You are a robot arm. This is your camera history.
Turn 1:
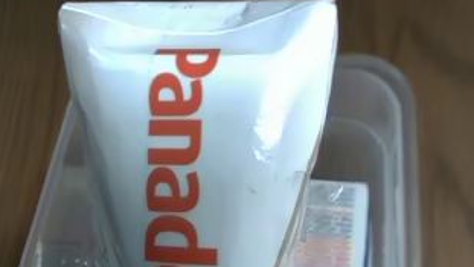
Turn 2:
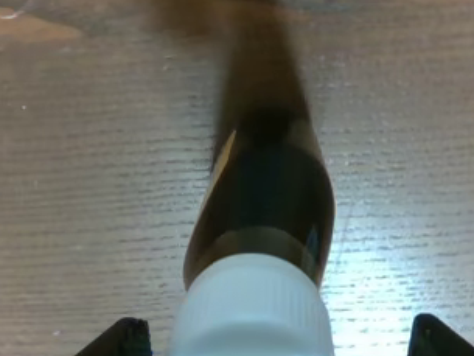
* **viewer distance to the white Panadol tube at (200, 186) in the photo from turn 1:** 3.1 inches
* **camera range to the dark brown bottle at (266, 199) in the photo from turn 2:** 4.8 inches
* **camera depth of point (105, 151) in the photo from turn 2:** 7.6 inches
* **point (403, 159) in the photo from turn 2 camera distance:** 7.3 inches
